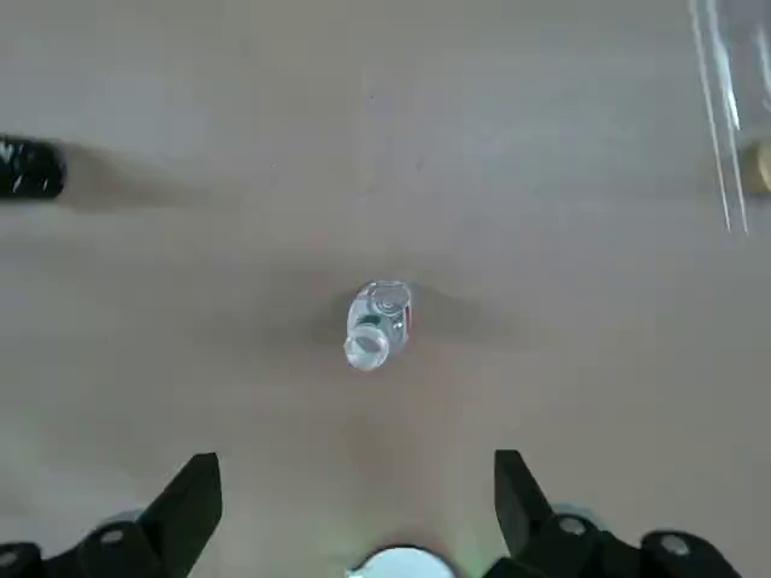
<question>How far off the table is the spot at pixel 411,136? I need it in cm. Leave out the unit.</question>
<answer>0.0</answer>
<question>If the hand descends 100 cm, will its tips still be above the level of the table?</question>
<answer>no</answer>
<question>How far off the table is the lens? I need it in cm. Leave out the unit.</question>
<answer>60.3</answer>
